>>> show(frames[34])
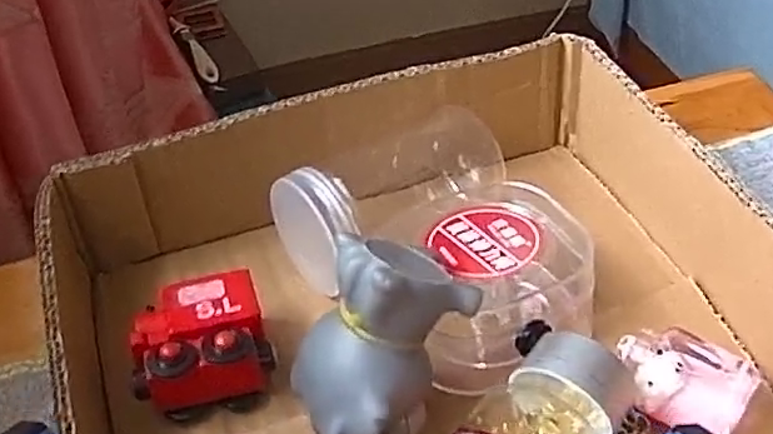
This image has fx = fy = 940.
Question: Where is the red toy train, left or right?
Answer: Left.

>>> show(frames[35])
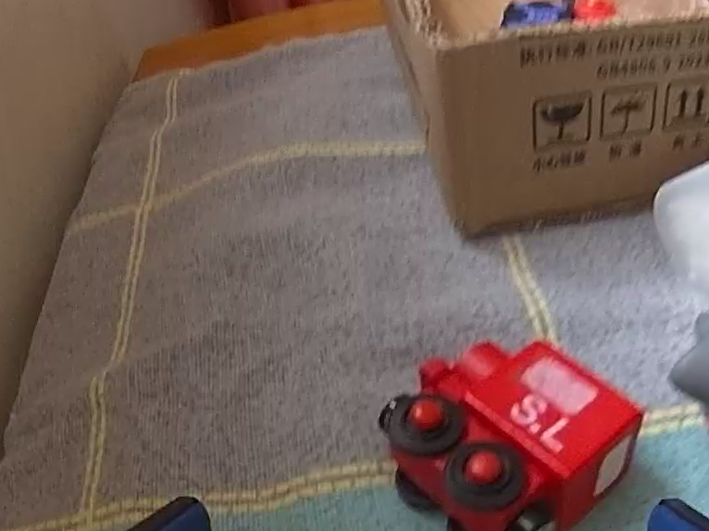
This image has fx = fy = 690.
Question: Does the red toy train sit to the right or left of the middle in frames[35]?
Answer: Right.

